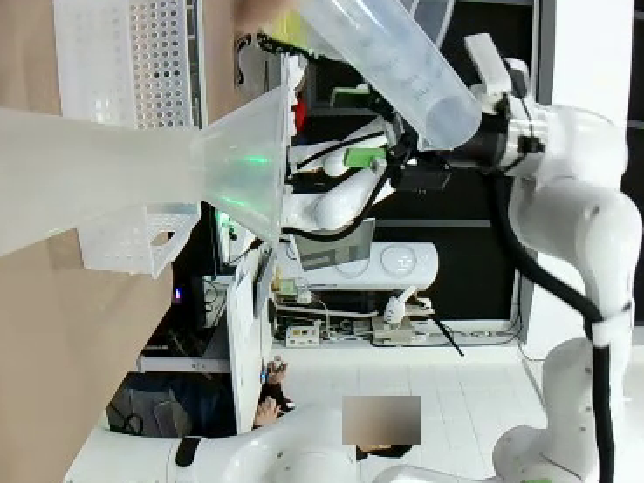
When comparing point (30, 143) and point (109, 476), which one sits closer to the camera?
point (30, 143)

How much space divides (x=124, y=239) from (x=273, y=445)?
39.0 centimetres

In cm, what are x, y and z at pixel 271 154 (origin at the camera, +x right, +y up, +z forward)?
(-2.7, 4.7, 33.5)

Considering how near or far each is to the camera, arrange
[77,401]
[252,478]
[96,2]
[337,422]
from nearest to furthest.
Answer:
1. [96,2]
2. [77,401]
3. [252,478]
4. [337,422]

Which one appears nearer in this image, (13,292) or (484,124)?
(13,292)

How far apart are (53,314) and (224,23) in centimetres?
153.1

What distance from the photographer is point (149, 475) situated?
764mm

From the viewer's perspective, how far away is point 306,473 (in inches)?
29.69

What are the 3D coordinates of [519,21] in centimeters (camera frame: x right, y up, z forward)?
(134.1, 155.4, 408.3)

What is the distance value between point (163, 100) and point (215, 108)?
3.472 feet

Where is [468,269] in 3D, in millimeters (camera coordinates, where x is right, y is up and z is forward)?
(1144, -206, 4856)

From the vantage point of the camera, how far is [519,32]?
13.494 ft

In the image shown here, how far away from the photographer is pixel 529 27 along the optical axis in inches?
161.08

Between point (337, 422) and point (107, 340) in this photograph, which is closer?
point (107, 340)

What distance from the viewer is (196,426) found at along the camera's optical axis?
2.382m

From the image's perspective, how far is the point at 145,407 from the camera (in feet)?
7.929

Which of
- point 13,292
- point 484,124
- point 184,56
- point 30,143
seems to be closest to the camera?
point 30,143

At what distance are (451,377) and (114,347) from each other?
4.280 meters

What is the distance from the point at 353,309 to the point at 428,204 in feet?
3.618

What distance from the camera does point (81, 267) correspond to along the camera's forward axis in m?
0.580

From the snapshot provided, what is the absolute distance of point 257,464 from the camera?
2.608ft

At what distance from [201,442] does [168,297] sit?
20.7 centimetres

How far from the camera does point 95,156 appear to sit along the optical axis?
1.149ft
